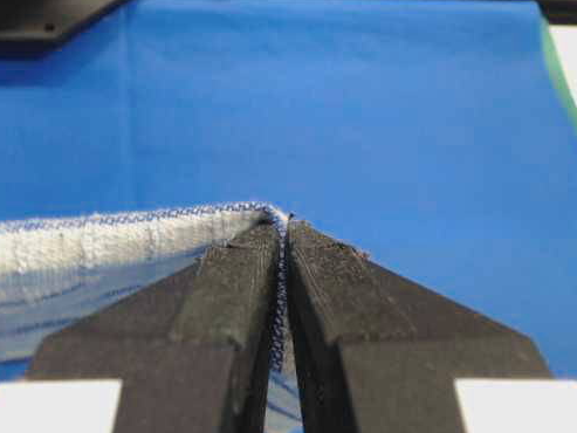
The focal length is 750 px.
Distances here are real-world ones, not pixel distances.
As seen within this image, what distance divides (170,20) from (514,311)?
0.794 feet

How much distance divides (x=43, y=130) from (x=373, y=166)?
0.17 metres

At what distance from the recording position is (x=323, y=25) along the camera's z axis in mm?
435

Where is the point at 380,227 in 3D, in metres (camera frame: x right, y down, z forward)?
(0.045, 0.005, 0.367)

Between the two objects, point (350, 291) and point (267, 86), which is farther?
point (267, 86)

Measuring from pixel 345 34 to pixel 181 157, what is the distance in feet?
0.43

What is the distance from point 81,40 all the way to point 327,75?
137mm

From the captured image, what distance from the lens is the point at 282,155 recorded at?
382 millimetres

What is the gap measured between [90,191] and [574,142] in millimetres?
261

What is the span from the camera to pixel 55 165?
0.36 metres

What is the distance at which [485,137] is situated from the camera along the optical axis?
0.41 m

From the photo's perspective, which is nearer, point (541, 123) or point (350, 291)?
point (350, 291)

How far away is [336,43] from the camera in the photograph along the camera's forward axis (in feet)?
1.41

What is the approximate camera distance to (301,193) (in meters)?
0.37

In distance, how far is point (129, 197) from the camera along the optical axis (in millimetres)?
354

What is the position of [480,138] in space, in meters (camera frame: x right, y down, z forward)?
(0.104, -0.042, 0.408)

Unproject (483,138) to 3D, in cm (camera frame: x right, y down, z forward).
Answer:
(10.6, -4.2, 40.8)

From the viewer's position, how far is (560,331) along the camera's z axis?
1.148 feet

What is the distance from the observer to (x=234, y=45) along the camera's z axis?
417 millimetres

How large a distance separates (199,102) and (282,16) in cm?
8.2

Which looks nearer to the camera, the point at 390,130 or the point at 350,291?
the point at 350,291
